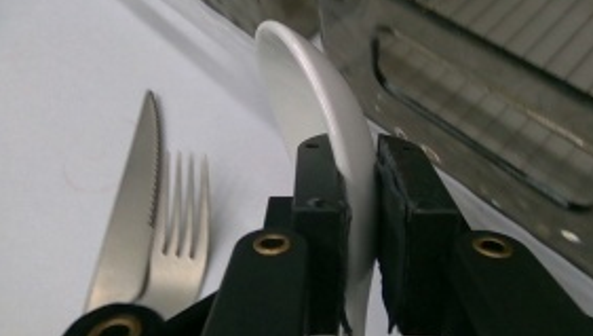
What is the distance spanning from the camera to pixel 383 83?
167 millimetres

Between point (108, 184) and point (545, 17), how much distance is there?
21.7 centimetres

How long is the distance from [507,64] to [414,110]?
5.1 centimetres

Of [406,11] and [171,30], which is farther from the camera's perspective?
[171,30]

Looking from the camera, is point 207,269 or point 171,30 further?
point 171,30

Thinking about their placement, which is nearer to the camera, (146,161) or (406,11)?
(406,11)

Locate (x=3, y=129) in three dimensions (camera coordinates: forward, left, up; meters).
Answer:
(0.230, 0.146, 0.019)

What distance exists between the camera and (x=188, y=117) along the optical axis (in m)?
0.21

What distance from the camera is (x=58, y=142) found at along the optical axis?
0.22m

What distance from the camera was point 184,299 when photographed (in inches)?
6.81

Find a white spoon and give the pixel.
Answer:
(311, 100)

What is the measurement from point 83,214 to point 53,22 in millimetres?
133

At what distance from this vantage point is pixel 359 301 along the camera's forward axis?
88 mm

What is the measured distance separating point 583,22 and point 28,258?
0.27 metres

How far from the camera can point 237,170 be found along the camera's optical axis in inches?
7.73

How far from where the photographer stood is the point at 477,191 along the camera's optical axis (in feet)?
0.55

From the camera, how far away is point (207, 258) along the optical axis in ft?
0.59

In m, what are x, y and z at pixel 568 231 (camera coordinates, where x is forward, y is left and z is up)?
(0.144, -0.087, -0.020)
